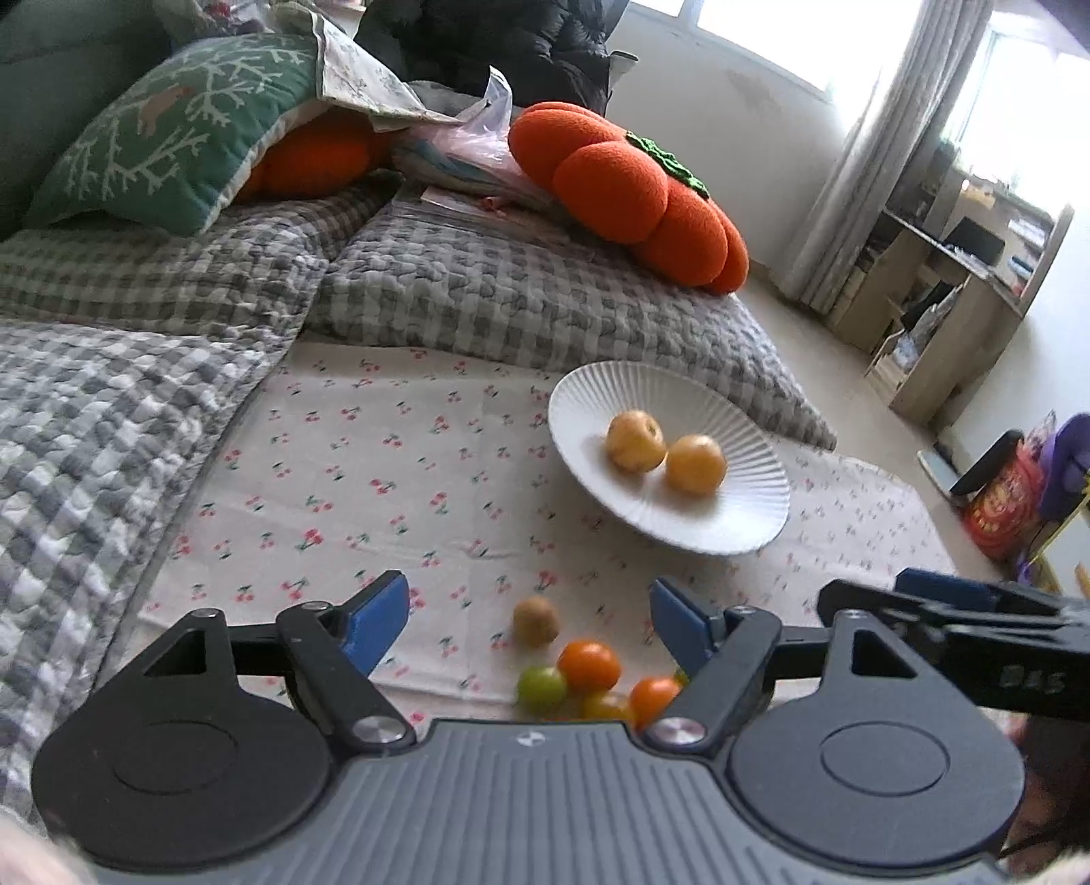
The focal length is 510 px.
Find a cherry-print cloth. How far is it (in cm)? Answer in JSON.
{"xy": [368, 462], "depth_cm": 35.6}
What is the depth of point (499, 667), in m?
0.275
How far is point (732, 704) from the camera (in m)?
0.064
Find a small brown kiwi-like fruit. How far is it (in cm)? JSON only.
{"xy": [535, 622], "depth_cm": 28.4}
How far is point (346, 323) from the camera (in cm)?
42.8
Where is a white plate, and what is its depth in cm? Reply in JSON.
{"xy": [743, 517], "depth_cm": 37.3}
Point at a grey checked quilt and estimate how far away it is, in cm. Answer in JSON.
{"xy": [417, 278], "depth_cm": 43.6}
